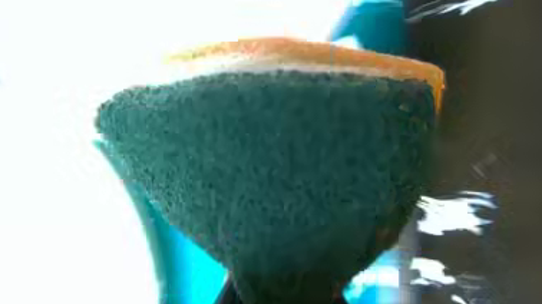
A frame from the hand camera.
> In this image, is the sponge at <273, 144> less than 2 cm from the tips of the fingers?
nope
